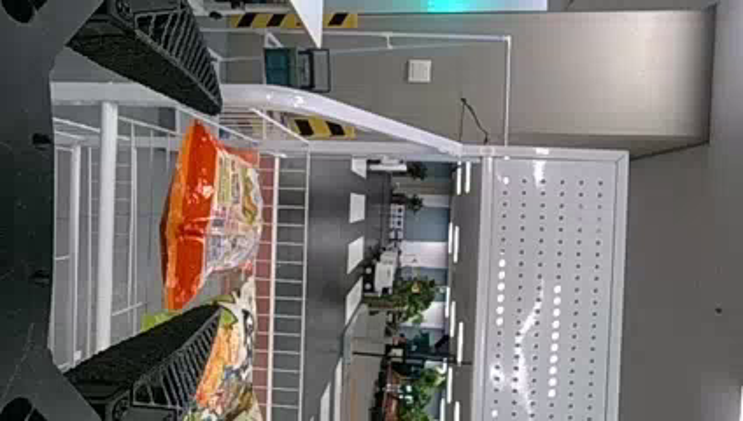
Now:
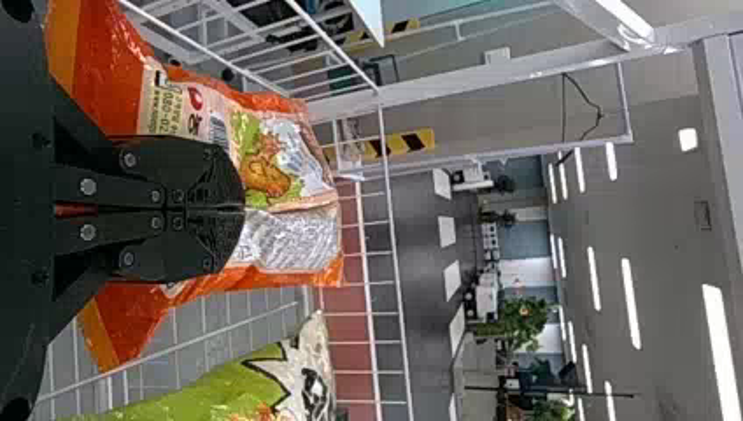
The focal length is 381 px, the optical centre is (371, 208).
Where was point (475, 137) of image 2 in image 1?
hidden
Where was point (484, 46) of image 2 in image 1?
[410, 57]
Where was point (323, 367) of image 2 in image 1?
[252, 310]
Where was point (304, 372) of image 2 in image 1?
[243, 311]
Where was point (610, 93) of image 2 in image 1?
[501, 120]
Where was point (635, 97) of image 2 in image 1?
[516, 127]
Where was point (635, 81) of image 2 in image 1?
[517, 114]
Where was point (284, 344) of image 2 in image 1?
[233, 294]
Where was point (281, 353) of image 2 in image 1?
[232, 298]
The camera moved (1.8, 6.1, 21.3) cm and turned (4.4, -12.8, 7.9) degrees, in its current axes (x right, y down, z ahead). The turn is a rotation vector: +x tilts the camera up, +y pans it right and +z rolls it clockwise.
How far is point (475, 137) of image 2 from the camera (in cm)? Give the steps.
Same point in image 1: hidden, so can't triangulate
Depth ≈ 189.9 cm
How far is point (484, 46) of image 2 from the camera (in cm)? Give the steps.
Same point in image 1: (410, 57)
Lens distortion: small
Without the rotation = (410, 57) rotated by (-4.4, 12.8, -7.9) degrees = (477, 74)
Disparity in y = 74 - 46 = 28 px
Pixels from centre = 74 - 208 = -134 px
Depth = (focal length · move down - pixels from centre · move ahead) / disparity = (381 · 6.1 - (-134) · 21.3) / 28 = (2324.1 - (-2854.2)) / 28 = 5178.3 / 28 = 184.9 cm
